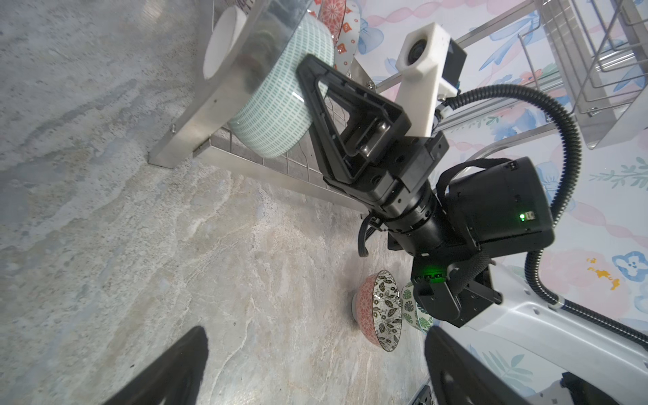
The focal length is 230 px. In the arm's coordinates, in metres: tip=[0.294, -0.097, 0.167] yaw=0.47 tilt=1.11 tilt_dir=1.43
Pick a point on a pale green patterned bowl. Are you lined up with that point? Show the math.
Pale green patterned bowl: at (271, 124)
Where the gripper would land if lowered vertically: (173, 319)
Gap right in the picture ≈ -0.002 m
Gap up in the picture ≈ 0.123 m
Picture right, in the arm's axes = (cos(yaw), sin(yaw)) = (cos(0.47), sin(0.47)) = (0.892, 0.453)
Picture up, in the arm's axes = (-sin(yaw), cos(yaw)) = (-0.453, 0.892)
Move = gap right · picture right + gap up · picture up = -0.002 · (0.892, 0.453) + 0.123 · (-0.453, 0.892) = (-0.058, 0.109) m
Goal = tip + move = (0.294, -0.097) + (-0.058, 0.109) = (0.236, 0.012) m
Length of the move = √((-0.058)² + 0.109²) = 0.123 m
Lined up (within 0.02 m)? 0.123 ≥ 0.02, so no
